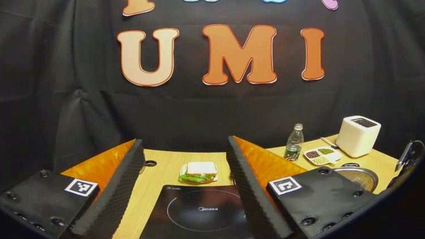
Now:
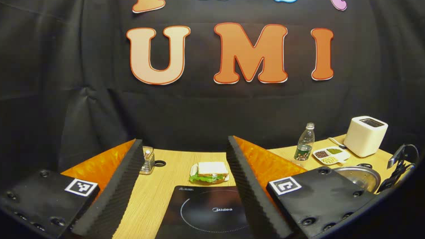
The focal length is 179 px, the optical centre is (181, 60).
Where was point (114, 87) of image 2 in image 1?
[106, 89]
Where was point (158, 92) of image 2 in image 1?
[149, 93]
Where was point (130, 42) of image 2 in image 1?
[121, 45]
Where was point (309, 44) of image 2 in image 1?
[299, 44]
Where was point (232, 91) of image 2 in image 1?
[222, 92]
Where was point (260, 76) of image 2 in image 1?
[249, 77]
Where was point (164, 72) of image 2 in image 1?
[154, 73]
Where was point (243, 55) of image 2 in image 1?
[231, 56]
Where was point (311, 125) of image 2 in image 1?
[299, 125]
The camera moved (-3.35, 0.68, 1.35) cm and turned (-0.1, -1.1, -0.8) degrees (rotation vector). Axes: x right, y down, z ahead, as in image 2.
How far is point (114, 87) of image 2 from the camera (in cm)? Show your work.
In image 1: (106, 89)
Lens distortion: too large to triangulate
Estimated depth: about 89.0 cm
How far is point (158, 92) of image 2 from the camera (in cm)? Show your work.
In image 1: (149, 93)
Lens distortion: too large to triangulate
Estimated depth: about 84.1 cm
